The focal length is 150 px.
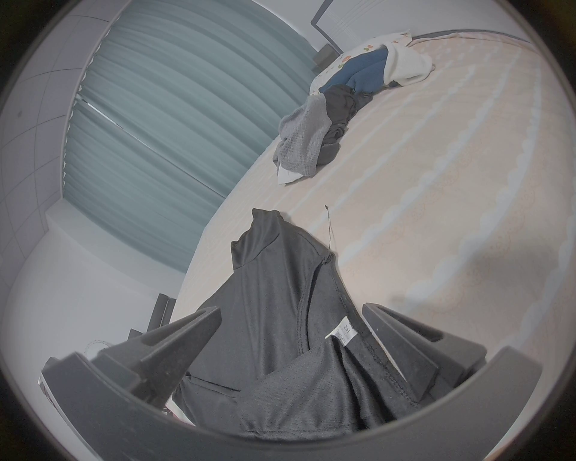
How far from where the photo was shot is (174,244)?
1892 millimetres

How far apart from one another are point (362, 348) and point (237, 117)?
1.611 meters

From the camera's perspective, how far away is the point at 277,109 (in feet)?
3.846

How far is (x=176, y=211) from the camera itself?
1.609 m

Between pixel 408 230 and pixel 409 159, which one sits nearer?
pixel 408 230

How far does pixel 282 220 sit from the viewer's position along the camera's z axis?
269mm

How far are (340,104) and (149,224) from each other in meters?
2.357

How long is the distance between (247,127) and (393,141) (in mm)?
1420

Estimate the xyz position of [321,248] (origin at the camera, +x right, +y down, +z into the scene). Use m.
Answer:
(0.042, 0.022, 0.189)

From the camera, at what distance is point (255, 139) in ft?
4.281

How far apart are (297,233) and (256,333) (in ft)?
0.526

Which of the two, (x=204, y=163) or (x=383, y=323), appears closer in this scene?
(x=383, y=323)

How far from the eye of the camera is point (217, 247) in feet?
2.001

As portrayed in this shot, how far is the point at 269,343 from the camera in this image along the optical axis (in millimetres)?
168

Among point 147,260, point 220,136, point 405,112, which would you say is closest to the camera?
point 405,112

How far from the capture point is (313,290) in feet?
0.569

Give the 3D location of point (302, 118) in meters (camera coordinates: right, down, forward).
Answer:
(0.029, -0.220, 0.264)

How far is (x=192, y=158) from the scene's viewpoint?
4.252 feet

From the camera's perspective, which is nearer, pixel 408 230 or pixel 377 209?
pixel 408 230

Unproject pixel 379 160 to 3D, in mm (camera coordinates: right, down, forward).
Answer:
(132, -101, 190)

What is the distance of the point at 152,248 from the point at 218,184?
151.7cm

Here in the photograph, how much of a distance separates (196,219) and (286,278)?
189.4 centimetres

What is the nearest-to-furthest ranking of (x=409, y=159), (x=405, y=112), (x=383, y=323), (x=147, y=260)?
(x=383, y=323) → (x=409, y=159) → (x=405, y=112) → (x=147, y=260)
